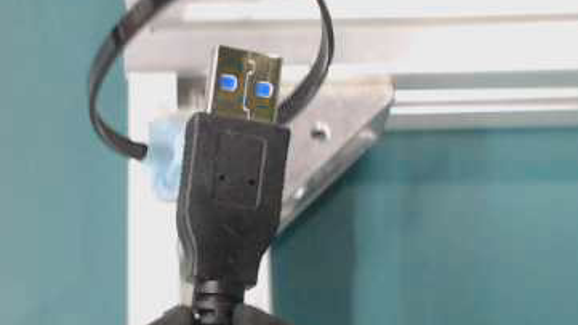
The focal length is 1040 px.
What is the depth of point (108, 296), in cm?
23.5
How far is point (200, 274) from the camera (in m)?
0.159
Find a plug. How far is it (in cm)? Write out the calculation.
Pixel: (236, 148)
Edge pixels: (214, 324), (248, 52)
Size in pixels = √((248 − 214)² + (324 − 52)²) = 274 px
True size ≈ 4.3 cm
Distance = focal length × true size / size in pixels = 1040 × 4.3 / 274 = 16.3 cm
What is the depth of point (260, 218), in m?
0.159
